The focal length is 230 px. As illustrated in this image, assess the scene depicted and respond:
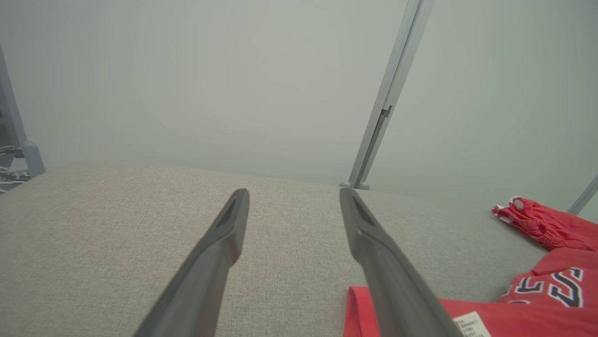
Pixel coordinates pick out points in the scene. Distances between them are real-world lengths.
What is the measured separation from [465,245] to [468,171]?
1.968 feet

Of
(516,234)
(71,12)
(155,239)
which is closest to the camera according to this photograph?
(155,239)

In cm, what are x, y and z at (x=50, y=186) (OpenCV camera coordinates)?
(-33.9, 0.9, 29.4)

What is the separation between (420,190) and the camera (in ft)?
2.70

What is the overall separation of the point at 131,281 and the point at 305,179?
1.913 feet

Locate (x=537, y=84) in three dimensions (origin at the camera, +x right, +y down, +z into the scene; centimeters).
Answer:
(73.4, -29.3, 67.0)

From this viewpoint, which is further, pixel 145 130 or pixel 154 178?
pixel 145 130

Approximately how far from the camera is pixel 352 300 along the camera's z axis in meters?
0.21

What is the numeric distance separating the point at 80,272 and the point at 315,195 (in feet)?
0.98

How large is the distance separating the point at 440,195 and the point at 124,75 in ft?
3.44

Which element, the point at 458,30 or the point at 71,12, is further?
the point at 458,30

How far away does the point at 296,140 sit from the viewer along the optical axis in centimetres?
68.1

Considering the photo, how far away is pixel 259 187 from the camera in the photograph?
38.1cm

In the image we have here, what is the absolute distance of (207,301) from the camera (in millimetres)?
62

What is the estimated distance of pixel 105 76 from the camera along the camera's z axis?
21.52 inches

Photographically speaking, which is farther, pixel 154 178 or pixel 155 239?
pixel 154 178

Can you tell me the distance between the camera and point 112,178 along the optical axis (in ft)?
1.10

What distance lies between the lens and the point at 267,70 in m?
0.58

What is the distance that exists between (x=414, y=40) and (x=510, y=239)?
518 mm

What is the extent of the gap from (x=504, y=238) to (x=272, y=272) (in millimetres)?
410

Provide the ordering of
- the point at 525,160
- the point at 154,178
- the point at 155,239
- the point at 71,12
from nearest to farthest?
the point at 155,239, the point at 154,178, the point at 71,12, the point at 525,160

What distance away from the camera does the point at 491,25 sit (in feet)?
1.92

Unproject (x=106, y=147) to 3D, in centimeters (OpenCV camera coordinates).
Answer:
(-54.4, -8.8, 62.7)
